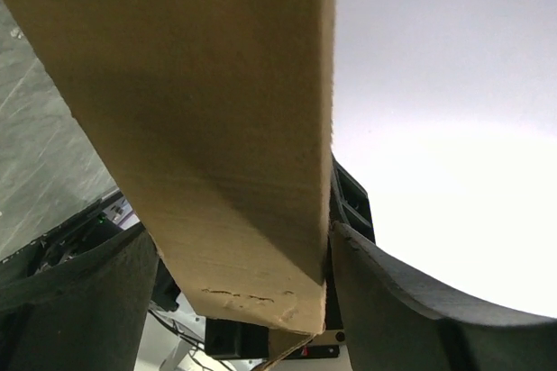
The left/right displacement of the cardboard at pixel (184,49) relative to the tool tip is 8 mm left.
